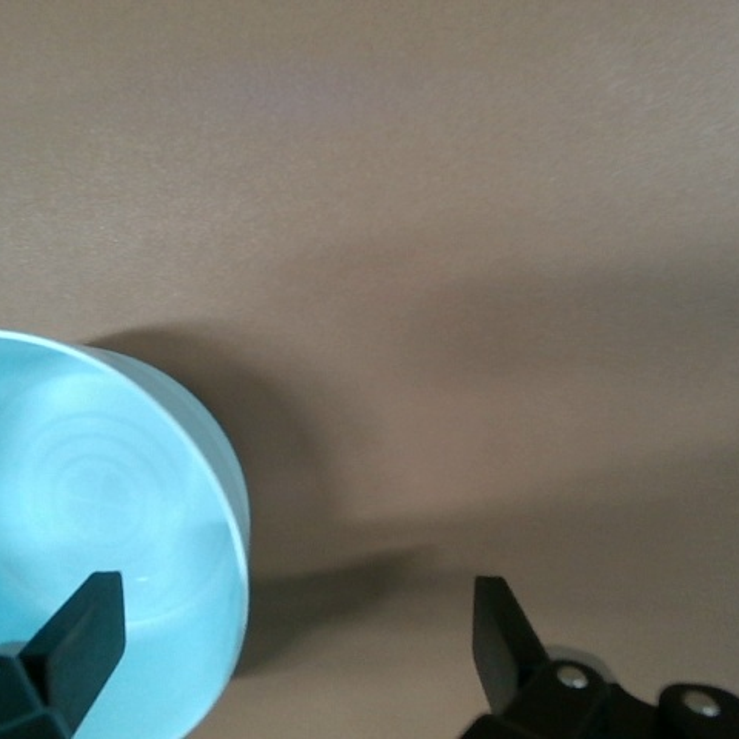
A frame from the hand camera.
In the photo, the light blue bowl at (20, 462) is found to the left of the gripper.
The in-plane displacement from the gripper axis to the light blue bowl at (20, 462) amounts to 9.1 cm left and 2.8 cm up.
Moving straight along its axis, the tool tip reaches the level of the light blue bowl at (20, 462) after 2.7 cm.
